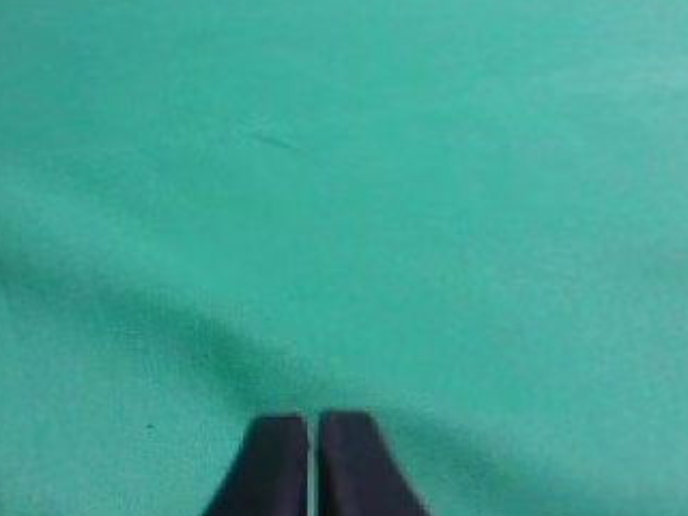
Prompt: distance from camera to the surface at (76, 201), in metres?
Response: Approximately 0.333 metres.

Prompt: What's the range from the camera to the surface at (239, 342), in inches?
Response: Approximately 11.5 inches.

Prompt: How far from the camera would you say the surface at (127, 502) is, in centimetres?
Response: Approximately 26.3 centimetres.

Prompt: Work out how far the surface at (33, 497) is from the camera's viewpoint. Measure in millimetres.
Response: Approximately 266 millimetres.

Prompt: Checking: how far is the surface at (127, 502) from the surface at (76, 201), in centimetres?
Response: Approximately 11.0 centimetres.

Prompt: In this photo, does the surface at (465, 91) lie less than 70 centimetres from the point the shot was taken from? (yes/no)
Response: Yes.

